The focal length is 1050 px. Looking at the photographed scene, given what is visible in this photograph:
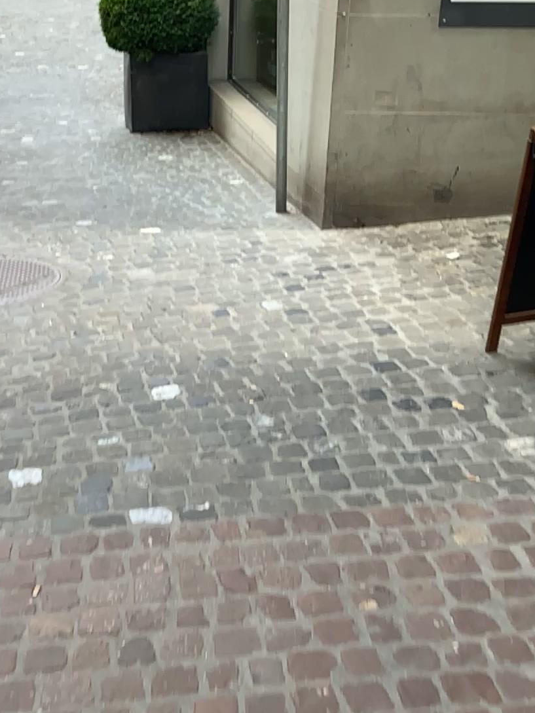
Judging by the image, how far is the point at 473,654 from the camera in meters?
2.27

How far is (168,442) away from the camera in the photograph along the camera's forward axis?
3169mm

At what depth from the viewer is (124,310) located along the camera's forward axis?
4207 millimetres

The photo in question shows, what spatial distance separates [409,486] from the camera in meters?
2.92

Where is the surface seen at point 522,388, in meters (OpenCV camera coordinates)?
(0.83, 0.10, 3.52)

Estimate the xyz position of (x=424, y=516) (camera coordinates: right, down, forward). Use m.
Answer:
(0.40, 0.41, 2.76)

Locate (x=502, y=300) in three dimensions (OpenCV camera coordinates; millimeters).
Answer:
(811, -196, 3686)

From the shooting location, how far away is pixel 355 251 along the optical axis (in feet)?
16.1

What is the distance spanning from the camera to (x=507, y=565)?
2.55 metres

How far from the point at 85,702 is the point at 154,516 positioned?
2.36 feet

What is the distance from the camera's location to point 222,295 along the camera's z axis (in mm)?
4346

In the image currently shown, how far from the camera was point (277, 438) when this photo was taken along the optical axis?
319 cm

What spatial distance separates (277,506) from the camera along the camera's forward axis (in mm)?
2827
